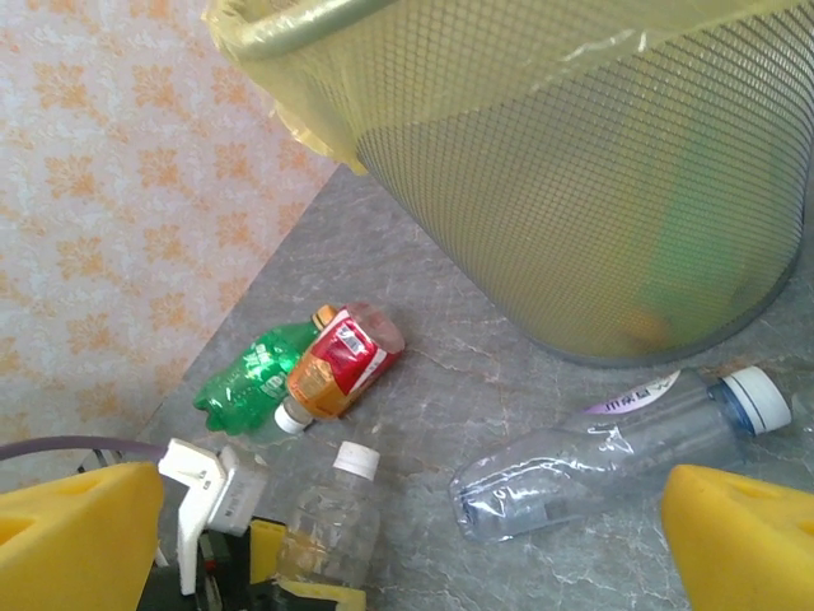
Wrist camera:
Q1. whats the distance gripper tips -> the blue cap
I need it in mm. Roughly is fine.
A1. 229

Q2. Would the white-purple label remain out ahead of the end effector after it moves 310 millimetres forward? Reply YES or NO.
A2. NO

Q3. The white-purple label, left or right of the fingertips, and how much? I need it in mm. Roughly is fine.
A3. right by 117

